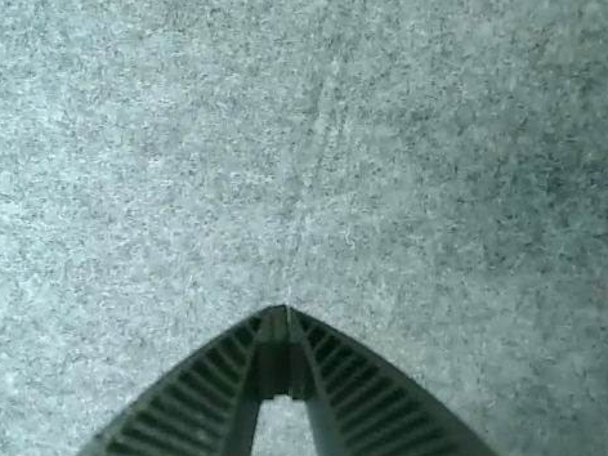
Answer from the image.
> What's the depth of the spot at (411,296) in this frame? I need it in centimetres. A rough figure will do.
24 cm.
> For this image, determine the depth of the spot at (545,303). I need it in centimetres. A rough figure will do.
23 cm.
> I'd like the distance from the camera to the spot at (148,224). I need it in centimetres. A rough figure will do.
25 cm.
> In the actual world, the spot at (83,94) is how far from the spot at (53,376)? I need it in centimetres. A rough figure will do.
12 cm.
> How far does the spot at (429,246) sit from the spot at (411,296)? I need it in centimetres. A rough figure will do.
2 cm.
> Please report the distance between the lens and the spot at (83,94). I need it in centimetres. A rough figure will do.
25 cm.
> Could you tell me how far apart the spot at (148,224) and the spot at (259,68) really are? I need it in centimetres. A rough figure will do.
8 cm.
